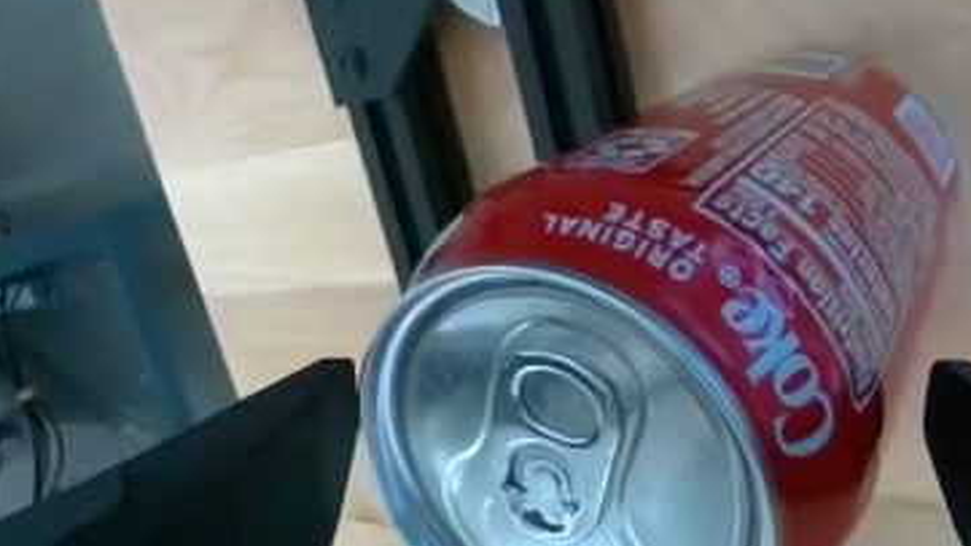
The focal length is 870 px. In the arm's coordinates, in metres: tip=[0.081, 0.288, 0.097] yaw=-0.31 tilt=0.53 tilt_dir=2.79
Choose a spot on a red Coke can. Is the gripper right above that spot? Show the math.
Red Coke can: at (671, 434)
Where the gripper would land: (637, 394)
Gap right in the picture ≈ 0.011 m
Gap up in the picture ≈ 0.006 m, ignoring height (the point only appears below the landing spot because of the viewpoint)
Picture right, in the arm's axes = (cos(yaw), sin(yaw)) = (cos(-0.31), sin(-0.31)) = (0.952, -0.305)
Picture up, in the arm's axes = (-sin(yaw), cos(yaw)) = (0.305, 0.952)
Move = gap right · picture right + gap up · picture up = 0.011 · (0.952, -0.305) + 0.006 · (0.305, 0.952) = (0.012, 0.002) m
Goal = tip + move = (0.081, 0.288) + (0.012, 0.002) = (0.093, 0.290) m
Length of the move = √(0.012² + 0.002²) = 0.012 m
Lined up (within 0.02 m)? 0.012 < 0.02, so yes
